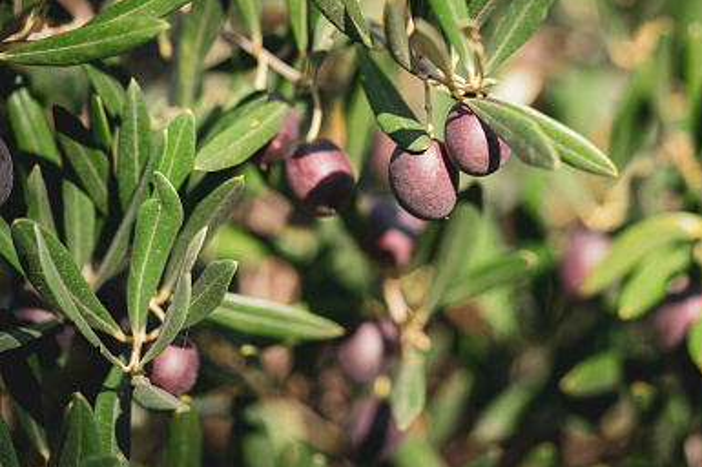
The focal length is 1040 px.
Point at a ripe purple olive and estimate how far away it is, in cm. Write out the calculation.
Location: (425, 181)
Endpoints: (398, 146), (443, 217)
Size in pixels = √((443 - 398)² + (217 - 146)²) = 84 px
True size ≈ 2.1 cm
Distance from the camera = focal length · true size / size in pixels = 1040 · 2.1 / 84 = 26.0 cm
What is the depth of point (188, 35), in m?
0.310
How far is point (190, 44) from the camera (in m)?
0.312
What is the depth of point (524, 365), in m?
0.445
